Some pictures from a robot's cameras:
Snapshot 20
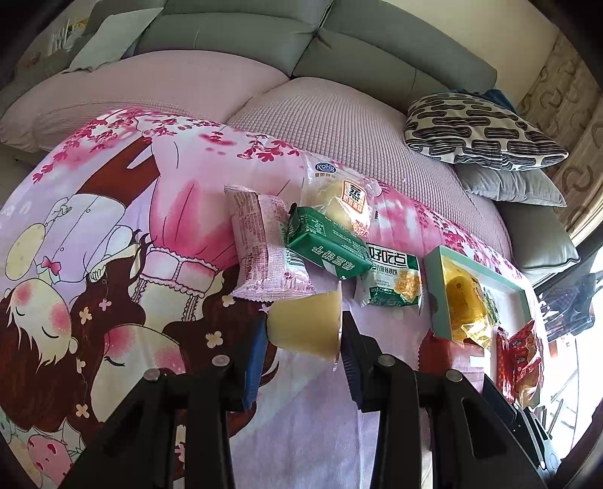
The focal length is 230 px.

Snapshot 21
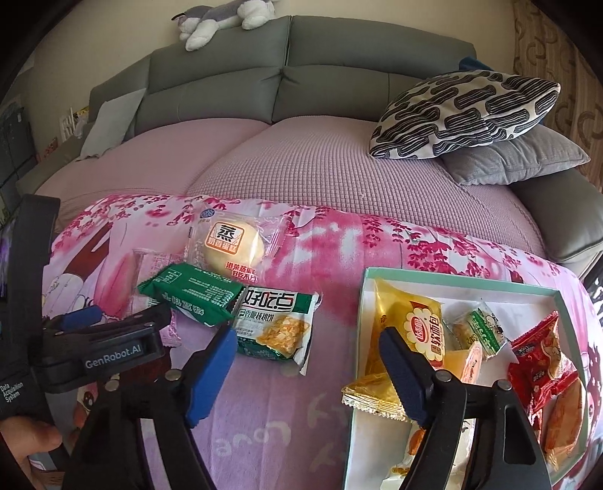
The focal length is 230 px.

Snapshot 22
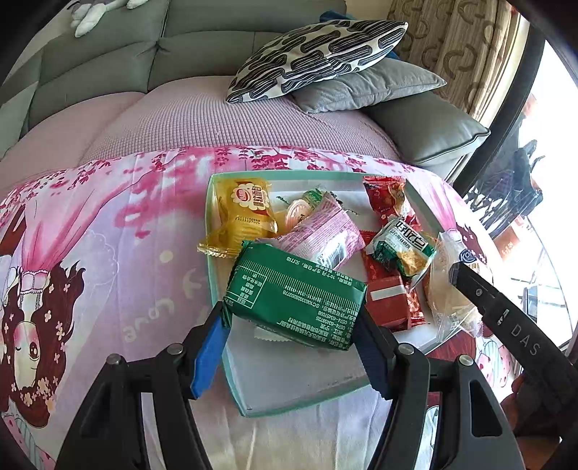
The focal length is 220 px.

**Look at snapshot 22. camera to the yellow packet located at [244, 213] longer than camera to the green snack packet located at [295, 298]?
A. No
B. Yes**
B

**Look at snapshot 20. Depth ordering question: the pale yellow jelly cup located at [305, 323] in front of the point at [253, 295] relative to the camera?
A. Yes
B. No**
A

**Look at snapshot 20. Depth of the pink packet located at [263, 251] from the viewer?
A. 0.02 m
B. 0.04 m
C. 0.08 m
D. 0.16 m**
D

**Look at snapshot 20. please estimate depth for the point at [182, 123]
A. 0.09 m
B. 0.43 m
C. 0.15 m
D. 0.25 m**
D

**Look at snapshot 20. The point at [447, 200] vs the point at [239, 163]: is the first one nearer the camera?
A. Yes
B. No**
B

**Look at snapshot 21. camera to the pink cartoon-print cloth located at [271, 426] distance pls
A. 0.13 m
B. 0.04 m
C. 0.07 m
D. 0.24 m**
A

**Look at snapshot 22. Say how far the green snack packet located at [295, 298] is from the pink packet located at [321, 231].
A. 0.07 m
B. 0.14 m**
A

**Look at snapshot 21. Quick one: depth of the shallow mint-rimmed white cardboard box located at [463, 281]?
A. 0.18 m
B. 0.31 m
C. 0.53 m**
A

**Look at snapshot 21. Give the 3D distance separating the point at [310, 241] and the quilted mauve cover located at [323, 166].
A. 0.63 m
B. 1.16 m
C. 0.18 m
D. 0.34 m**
C

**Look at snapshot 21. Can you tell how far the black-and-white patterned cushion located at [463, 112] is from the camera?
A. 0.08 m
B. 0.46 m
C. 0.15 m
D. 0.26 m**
D

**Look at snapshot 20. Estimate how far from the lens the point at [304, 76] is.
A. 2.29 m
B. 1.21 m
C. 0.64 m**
C

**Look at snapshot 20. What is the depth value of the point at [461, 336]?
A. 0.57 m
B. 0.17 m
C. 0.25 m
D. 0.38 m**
B

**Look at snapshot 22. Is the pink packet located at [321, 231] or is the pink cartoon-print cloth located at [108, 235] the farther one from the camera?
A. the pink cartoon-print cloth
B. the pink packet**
A

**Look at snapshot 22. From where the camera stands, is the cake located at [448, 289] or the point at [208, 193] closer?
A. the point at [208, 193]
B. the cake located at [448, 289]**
B

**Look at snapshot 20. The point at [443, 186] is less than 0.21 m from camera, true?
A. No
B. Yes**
A

